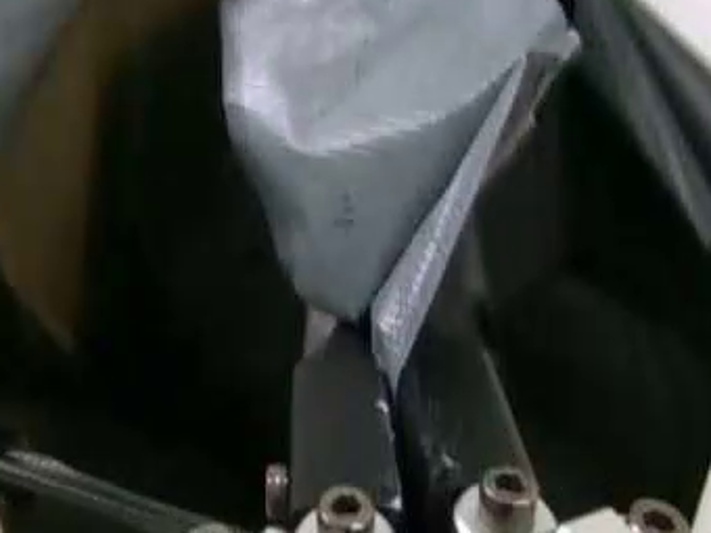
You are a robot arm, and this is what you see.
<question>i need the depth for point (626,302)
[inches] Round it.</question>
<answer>12in</answer>
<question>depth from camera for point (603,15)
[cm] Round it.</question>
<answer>29cm</answer>
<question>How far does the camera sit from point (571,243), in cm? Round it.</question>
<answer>31cm</answer>
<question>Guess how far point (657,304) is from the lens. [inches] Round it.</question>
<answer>12in</answer>
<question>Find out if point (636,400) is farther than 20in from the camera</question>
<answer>nope</answer>
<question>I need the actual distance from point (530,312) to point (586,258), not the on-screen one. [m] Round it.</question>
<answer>0.03m</answer>
